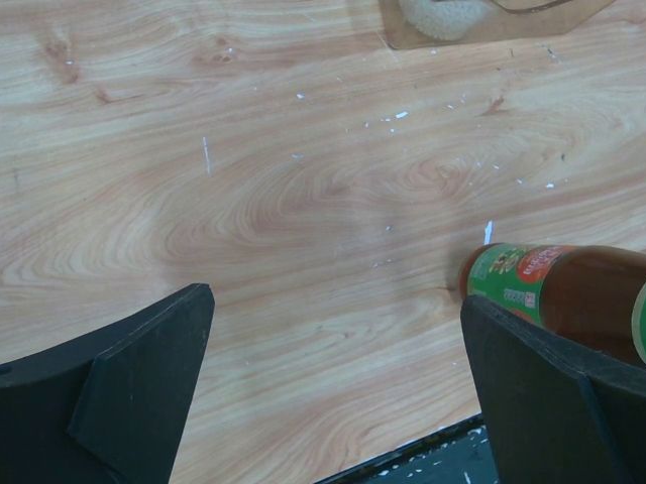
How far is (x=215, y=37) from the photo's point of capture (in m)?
0.274

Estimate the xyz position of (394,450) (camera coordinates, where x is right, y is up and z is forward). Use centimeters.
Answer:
(4.6, -13.5, 27.8)

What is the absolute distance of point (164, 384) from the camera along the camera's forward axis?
0.113 meters

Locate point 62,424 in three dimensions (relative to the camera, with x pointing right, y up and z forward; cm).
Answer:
(-4.4, -3.0, 7.3)

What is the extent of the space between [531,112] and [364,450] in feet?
0.877

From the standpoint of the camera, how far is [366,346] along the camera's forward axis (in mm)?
279

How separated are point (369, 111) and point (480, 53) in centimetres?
10.0

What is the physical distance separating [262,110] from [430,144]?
116mm

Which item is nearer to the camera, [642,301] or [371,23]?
[642,301]

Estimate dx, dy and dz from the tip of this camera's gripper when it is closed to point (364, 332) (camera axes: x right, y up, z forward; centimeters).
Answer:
(2.3, -3.8, 13.0)

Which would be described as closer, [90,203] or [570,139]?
[90,203]

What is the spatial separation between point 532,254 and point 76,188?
0.836ft

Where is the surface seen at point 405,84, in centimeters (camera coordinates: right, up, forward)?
(5.7, 10.9, 30.0)

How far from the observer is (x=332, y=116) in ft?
0.940

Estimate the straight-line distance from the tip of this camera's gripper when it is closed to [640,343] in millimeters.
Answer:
112

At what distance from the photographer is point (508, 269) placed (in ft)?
0.769

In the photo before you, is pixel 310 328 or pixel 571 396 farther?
pixel 310 328

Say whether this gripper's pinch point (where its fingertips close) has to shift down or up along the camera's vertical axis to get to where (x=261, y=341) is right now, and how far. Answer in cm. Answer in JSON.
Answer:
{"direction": "down", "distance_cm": 4.0}

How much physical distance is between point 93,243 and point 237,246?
0.264 feet

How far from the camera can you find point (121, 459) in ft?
0.304

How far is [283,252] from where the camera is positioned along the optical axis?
10.73 inches

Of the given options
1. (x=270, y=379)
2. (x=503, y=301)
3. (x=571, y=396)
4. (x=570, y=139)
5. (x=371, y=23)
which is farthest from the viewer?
(x=570, y=139)

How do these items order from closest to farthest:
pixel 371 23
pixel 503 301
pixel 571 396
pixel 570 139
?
pixel 571 396 → pixel 503 301 → pixel 371 23 → pixel 570 139

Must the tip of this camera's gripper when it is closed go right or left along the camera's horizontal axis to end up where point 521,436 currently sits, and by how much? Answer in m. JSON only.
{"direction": "right", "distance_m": 0.042}

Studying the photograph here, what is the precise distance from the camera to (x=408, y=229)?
0.956ft

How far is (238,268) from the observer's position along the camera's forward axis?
0.266 metres
